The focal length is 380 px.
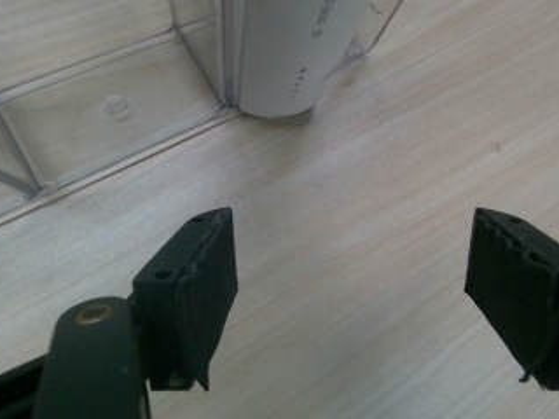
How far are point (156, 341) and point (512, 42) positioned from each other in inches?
9.30

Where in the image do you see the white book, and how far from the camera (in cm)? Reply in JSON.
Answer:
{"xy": [289, 54], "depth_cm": 12.4}

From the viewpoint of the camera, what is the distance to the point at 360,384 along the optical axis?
15.9 cm

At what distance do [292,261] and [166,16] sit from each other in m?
0.124

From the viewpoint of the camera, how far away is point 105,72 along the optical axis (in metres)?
0.168

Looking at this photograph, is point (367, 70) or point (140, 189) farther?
point (367, 70)

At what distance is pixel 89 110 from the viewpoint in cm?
16.5

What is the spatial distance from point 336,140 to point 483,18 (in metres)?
0.119

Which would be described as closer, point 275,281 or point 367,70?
point 275,281

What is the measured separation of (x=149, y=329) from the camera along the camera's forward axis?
0.070 metres

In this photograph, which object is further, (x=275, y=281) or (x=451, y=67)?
(x=451, y=67)

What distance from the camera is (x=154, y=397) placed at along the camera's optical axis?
5.90 inches

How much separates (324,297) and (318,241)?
0.080 feet

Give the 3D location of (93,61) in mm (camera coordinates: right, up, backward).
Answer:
(-78, 63, -168)

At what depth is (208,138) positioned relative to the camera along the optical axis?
0.170 metres

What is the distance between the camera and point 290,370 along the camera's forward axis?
157mm

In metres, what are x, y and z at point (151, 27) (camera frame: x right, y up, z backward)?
(-0.057, 0.082, -0.175)

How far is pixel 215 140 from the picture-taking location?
17.1cm
